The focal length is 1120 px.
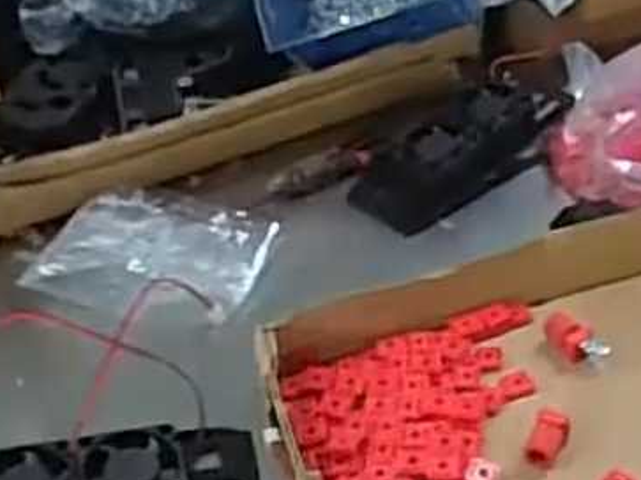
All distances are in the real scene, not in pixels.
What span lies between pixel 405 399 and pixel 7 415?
0.195 meters

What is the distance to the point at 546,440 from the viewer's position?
457 millimetres

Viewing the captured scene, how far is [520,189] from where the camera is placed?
2.056ft

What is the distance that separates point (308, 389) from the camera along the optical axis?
505 millimetres

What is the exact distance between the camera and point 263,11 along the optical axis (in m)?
0.675

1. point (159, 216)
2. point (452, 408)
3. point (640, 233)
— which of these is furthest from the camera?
point (159, 216)

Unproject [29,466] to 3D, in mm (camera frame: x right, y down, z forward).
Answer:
(-116, 91, 458)

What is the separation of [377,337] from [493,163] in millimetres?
152

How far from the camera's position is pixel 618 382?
0.494 metres

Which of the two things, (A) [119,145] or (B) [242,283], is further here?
(A) [119,145]

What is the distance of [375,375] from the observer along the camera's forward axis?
50.8cm

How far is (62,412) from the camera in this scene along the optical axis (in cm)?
55.1

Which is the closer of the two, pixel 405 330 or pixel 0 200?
pixel 405 330

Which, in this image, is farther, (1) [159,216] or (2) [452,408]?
(1) [159,216]

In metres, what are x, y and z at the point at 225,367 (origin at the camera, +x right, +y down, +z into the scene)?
(-0.047, 0.064, 0.560)

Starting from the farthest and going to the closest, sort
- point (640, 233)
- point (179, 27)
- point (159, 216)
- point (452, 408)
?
1. point (179, 27)
2. point (159, 216)
3. point (640, 233)
4. point (452, 408)

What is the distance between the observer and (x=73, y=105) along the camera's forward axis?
2.122 ft

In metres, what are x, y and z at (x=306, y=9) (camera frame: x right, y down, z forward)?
(-0.009, -0.149, 0.732)

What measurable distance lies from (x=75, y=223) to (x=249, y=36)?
0.164m

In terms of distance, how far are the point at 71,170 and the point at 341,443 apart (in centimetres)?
24.7

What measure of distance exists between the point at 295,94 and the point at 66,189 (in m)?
0.139

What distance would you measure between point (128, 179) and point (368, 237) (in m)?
0.140

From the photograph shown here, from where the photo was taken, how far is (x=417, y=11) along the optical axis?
2.141ft
